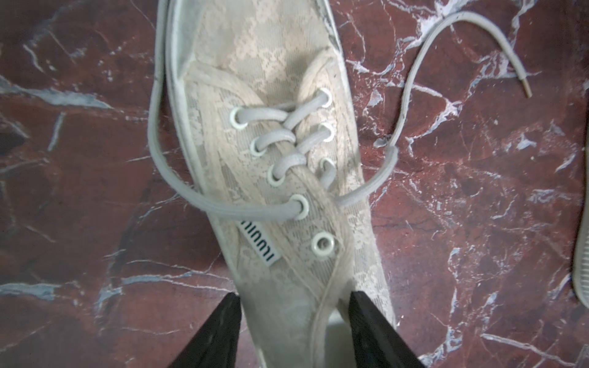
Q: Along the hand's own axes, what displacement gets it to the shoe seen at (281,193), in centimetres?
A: Left: 0.5 cm, up: 4.7 cm, forward: 0.9 cm
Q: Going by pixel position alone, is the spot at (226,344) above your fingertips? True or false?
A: False
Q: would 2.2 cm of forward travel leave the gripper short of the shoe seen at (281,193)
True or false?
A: False
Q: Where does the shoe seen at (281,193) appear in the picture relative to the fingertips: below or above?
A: Above
